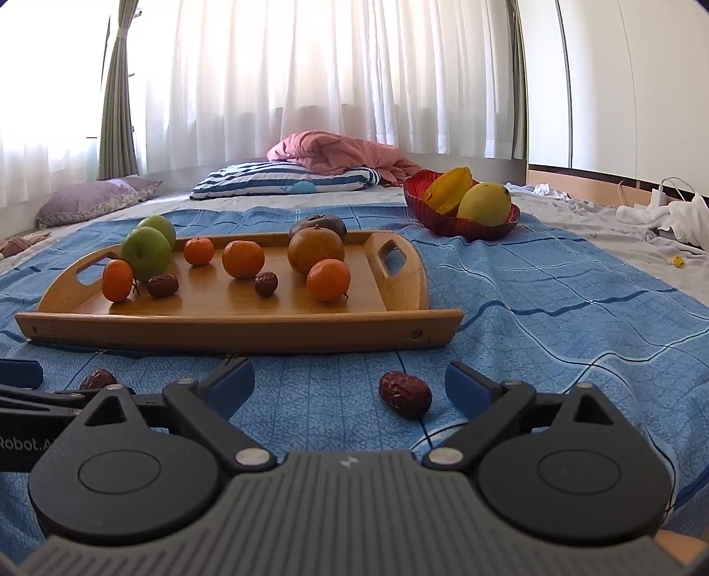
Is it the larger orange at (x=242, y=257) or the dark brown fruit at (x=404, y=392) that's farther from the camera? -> the larger orange
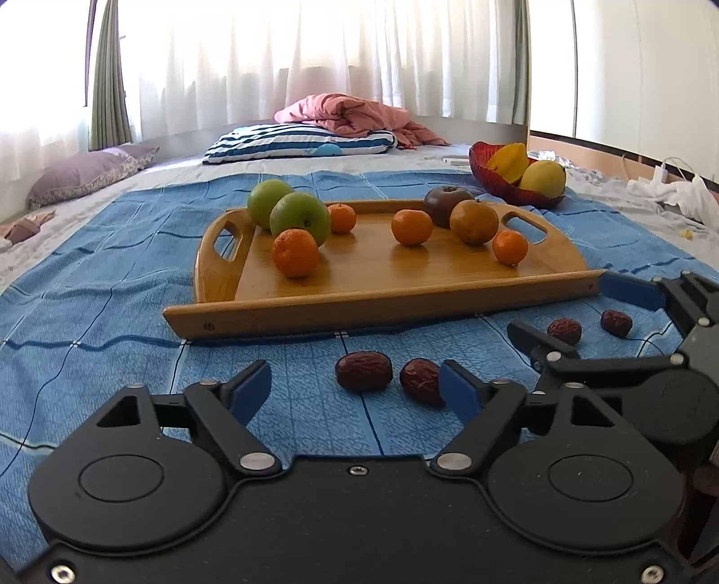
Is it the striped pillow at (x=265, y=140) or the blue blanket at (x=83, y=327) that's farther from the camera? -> the striped pillow
